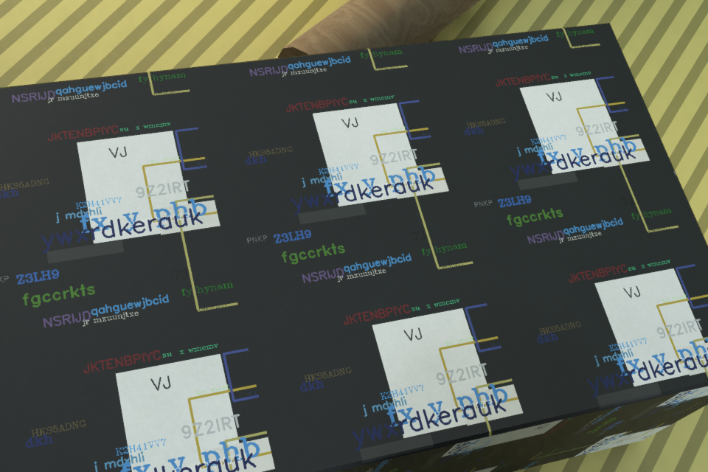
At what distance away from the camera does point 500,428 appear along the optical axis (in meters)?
0.198

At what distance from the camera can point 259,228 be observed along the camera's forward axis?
208 mm

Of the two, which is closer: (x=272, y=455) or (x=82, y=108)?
(x=272, y=455)

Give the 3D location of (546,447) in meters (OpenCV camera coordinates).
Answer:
(0.046, 0.051, 0.233)

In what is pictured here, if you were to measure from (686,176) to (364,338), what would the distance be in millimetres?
160

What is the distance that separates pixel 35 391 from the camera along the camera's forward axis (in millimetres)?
184

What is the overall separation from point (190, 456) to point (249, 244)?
47mm

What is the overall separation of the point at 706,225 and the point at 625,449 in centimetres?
8.2

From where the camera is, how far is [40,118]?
0.210m

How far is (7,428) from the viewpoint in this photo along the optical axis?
0.180 metres

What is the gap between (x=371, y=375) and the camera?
0.198 meters

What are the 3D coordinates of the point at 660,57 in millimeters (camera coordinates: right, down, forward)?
(106, -62, 334)

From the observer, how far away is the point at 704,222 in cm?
30.7

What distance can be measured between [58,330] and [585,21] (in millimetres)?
221

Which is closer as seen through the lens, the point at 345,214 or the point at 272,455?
the point at 272,455

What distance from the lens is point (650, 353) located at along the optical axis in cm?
21.2

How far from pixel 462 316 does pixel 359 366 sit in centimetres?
2.6

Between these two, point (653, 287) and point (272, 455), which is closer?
point (272, 455)

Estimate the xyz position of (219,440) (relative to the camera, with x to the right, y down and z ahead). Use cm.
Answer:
(-2.6, 4.0, 18.7)

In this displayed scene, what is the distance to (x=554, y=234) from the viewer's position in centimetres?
22.1

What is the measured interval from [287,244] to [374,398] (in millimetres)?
38
